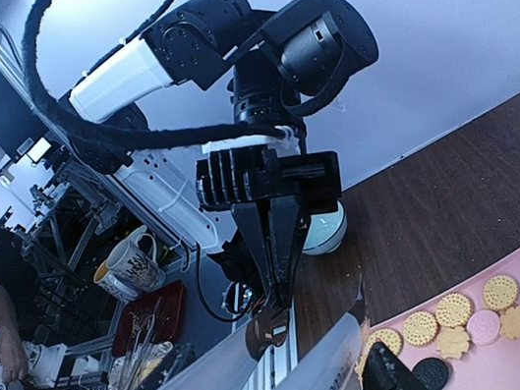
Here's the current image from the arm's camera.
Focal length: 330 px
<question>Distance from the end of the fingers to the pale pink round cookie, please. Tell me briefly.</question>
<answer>Roughly 35.6 cm.</answer>
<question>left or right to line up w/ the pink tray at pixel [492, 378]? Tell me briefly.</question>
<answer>The pink tray? right.</answer>
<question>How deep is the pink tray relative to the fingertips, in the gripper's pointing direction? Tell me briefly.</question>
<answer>Close to 9.8 cm.</answer>
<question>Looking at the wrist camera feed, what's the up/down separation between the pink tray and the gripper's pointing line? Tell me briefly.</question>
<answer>Roughly 22.2 cm down.</answer>
